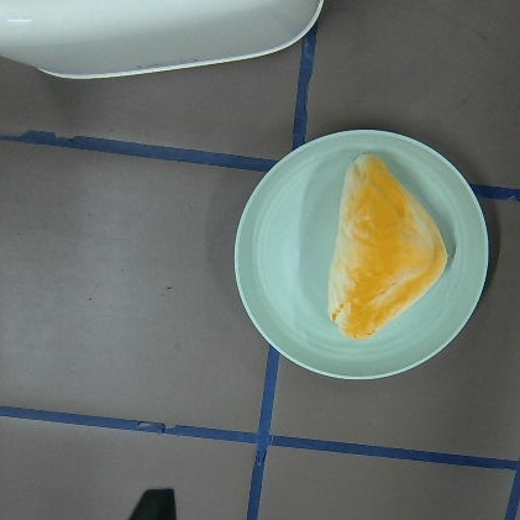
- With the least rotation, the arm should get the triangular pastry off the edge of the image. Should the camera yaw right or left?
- left
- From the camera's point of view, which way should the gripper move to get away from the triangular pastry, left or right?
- left
